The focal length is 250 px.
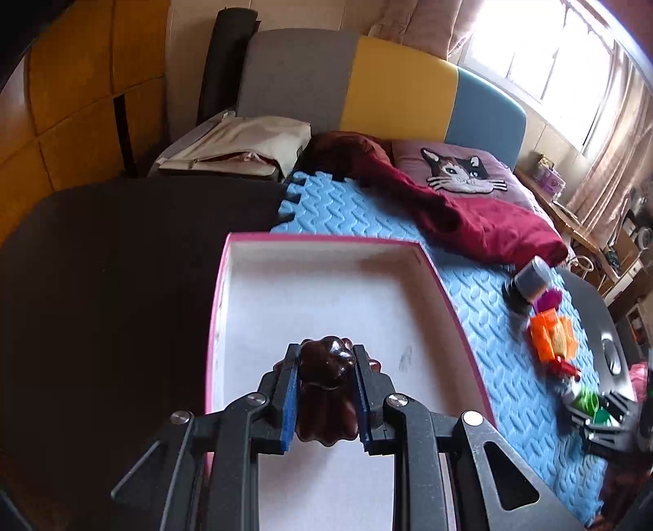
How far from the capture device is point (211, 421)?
7.0 centimetres

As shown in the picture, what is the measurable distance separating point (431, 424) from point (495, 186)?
0.726m

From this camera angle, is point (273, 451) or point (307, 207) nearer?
point (273, 451)

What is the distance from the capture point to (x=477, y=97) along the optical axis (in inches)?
23.20

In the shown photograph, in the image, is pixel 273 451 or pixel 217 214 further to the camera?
pixel 217 214

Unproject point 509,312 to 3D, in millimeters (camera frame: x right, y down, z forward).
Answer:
(233, 34, 251)

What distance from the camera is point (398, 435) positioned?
6.5 centimetres

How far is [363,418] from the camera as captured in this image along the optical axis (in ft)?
0.239

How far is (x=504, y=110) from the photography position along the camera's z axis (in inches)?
23.38

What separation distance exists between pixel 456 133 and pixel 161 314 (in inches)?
39.12

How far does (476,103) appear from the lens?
605mm

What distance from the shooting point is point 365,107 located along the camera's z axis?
674 mm

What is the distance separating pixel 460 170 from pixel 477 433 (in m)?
0.755

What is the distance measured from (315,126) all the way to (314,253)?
2.355 feet

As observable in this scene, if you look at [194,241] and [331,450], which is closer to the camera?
[331,450]

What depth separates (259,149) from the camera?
0.411 m

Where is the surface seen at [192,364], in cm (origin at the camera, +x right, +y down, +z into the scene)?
(-10.5, 6.3, 17.3)

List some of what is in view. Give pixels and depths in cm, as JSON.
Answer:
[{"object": "brown comb", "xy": [326, 392], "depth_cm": 10.2}, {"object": "pink-rimmed tray", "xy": [445, 304], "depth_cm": 20.0}]
